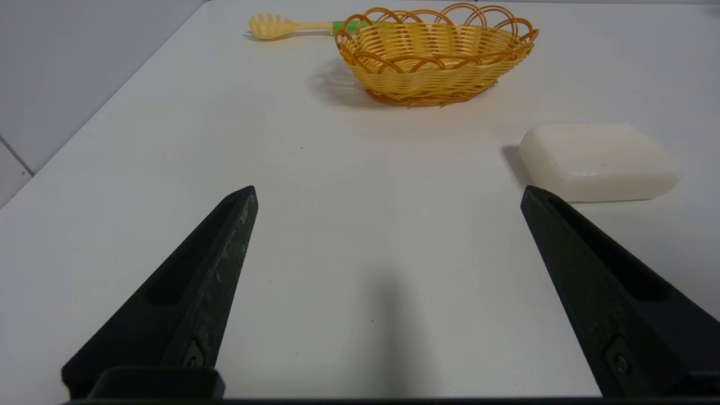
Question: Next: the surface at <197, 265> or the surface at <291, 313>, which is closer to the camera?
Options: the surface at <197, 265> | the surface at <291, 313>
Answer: the surface at <197, 265>

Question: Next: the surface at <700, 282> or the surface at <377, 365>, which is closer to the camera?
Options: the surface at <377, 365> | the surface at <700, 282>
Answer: the surface at <377, 365>

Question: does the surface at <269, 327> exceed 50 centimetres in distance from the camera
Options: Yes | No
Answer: No

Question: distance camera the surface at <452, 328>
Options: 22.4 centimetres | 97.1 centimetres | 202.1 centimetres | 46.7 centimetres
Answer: 22.4 centimetres

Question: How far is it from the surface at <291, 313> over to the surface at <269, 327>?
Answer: 1.6 centimetres.

